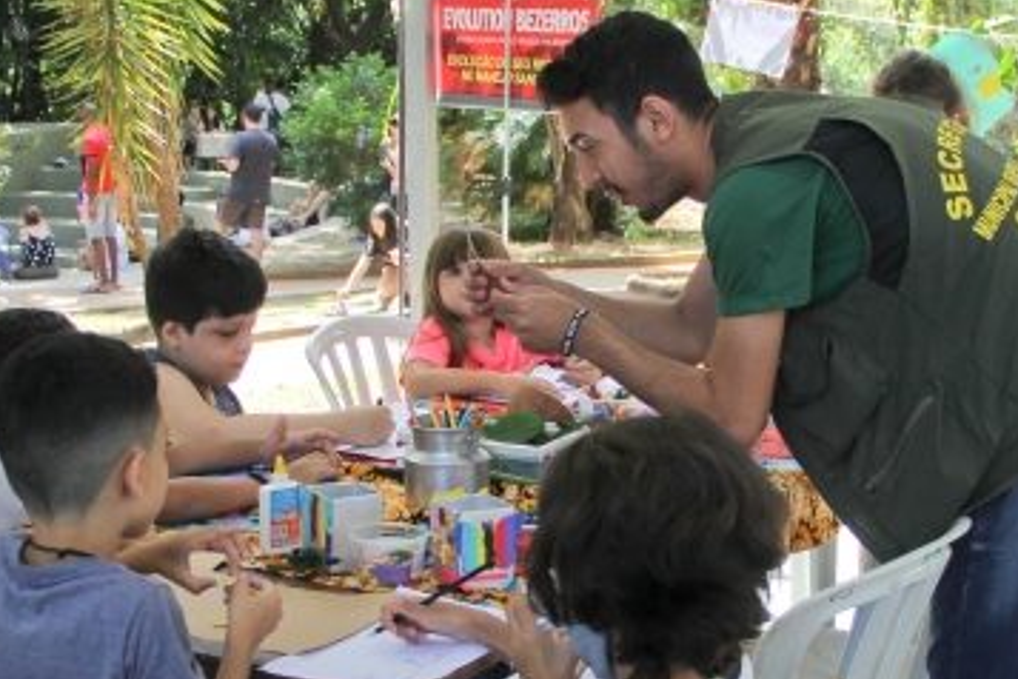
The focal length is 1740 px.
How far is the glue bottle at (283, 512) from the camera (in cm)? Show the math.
Edges: (280, 457), (286, 554)
True size ≈ 16.1 cm
Size in the image = sqrt((286 - 280)^2 + (554 - 457)^2) = 97 px
Depth = focal length * true size / size in the image = 1740 * 16.1 / 97 = 288.8 cm
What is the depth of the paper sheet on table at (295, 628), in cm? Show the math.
Edges: (177, 601), (392, 593)
True size ≈ 31.6 cm
Size in the image = sqrt((392 - 177)^2 + (601 - 593)^2) = 215 px
Depth = focal length * true size / size in the image = 1740 * 31.6 / 215 = 255.7 cm
